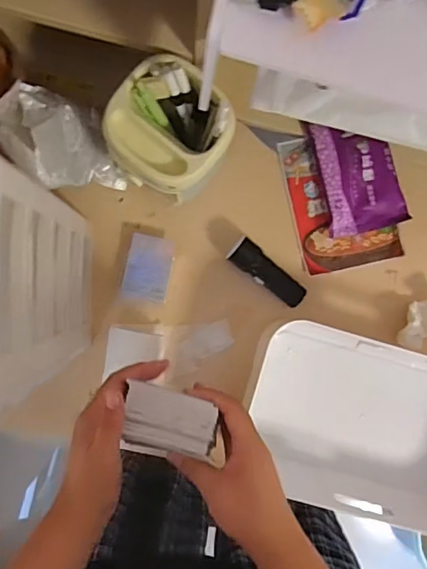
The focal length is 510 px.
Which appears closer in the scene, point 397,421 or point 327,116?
point 327,116

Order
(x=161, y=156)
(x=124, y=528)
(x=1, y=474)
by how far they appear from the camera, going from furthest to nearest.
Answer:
(x=1, y=474)
(x=124, y=528)
(x=161, y=156)

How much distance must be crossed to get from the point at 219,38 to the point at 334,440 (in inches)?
17.62

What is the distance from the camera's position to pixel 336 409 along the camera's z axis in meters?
0.586

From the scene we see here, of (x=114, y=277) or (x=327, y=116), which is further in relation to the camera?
(x=114, y=277)

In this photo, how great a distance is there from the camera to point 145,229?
1.912ft

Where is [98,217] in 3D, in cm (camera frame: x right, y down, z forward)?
(-12.7, -7.4, 57.5)

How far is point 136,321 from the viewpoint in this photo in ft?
1.890

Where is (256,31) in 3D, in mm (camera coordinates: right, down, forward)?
(25, -150, 311)

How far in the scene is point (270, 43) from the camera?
31.7 centimetres

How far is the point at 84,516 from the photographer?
1.238ft

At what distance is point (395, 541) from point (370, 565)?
9.3 cm

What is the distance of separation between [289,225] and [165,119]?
0.186 metres

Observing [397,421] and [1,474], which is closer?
[397,421]

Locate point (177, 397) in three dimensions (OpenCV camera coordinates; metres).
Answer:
(-0.029, 0.092, 0.417)

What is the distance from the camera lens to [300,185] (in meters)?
0.591

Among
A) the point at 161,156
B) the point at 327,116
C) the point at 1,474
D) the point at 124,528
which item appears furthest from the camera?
the point at 1,474

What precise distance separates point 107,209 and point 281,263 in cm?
20.4

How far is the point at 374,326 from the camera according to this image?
0.590 metres

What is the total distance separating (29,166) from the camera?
459mm

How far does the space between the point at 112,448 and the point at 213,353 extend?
0.668 ft

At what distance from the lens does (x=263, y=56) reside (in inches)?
12.68

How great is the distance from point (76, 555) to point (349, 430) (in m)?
0.338
